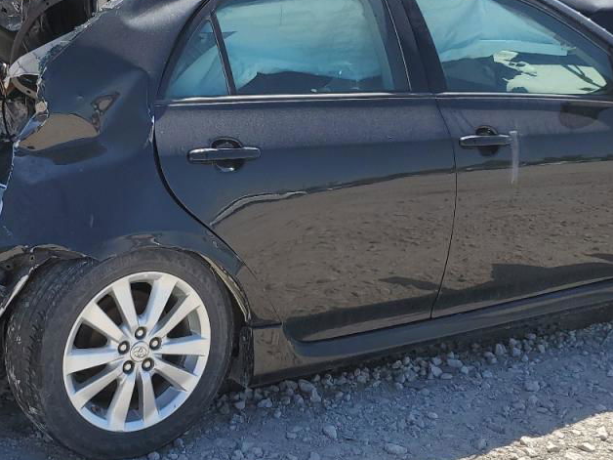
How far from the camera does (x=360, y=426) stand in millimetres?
3789

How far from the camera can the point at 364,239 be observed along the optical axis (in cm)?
369

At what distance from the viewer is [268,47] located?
141 inches

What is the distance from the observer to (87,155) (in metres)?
3.18

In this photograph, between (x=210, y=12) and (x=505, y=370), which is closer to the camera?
(x=210, y=12)

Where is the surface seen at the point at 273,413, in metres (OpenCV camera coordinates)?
(-0.13, 0.71, 3.83)

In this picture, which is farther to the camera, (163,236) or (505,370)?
(505,370)

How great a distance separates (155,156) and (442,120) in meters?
1.21

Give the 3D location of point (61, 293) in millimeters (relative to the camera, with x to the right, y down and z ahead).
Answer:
(-779, 201, 3102)

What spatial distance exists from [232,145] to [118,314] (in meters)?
0.69

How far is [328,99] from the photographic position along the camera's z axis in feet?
12.0

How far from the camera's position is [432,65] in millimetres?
3920

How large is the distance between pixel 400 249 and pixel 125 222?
113 centimetres

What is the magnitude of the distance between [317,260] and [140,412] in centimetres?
83

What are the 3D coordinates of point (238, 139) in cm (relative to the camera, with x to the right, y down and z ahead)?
(-23, -31, 340)

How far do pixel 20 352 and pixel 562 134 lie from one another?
2386 mm

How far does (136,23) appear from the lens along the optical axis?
131 inches

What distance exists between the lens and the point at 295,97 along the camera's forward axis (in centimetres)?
358

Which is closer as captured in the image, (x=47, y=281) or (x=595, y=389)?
(x=47, y=281)

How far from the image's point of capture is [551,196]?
13.7 feet

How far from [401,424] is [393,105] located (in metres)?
1.22
